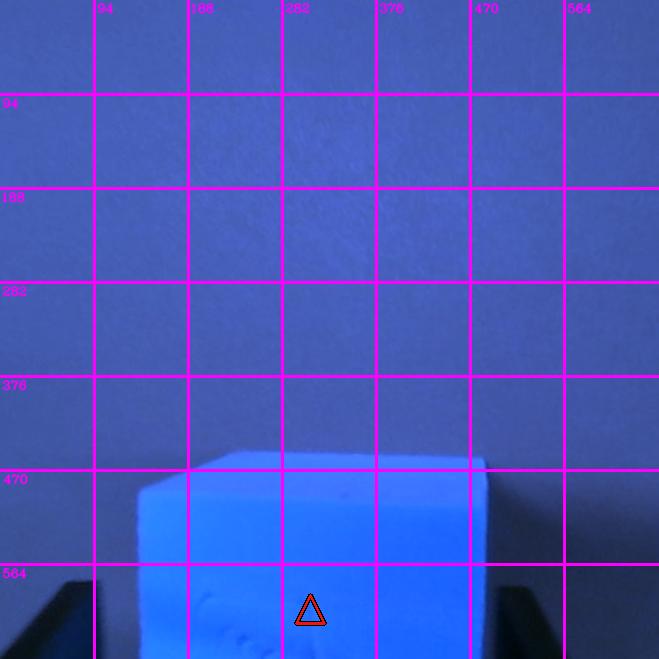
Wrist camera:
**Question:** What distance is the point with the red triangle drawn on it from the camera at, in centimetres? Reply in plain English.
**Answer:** From the lens, the point with the red triangle drawn on it is about 12.1cm away.

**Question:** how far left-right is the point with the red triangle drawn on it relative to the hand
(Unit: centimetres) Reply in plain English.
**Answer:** Relative to the jaws, the side-to-side position of the point with the red triangle drawn on it is 0.4cm right.

